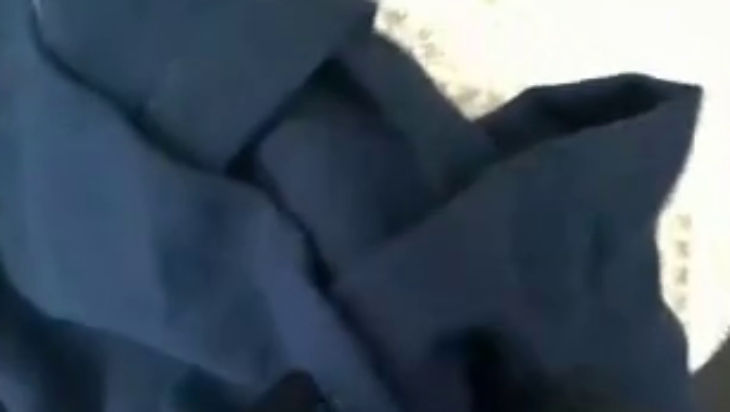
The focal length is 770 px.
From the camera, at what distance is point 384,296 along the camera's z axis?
0.10m

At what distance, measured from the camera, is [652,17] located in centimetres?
18.3

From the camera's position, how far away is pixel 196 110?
0.392 feet

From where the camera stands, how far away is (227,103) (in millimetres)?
119

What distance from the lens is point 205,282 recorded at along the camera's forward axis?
0.384 ft

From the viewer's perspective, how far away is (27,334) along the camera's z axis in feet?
0.47

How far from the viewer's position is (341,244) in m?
0.11

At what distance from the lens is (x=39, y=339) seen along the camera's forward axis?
0.471 feet

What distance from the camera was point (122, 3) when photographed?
125 millimetres
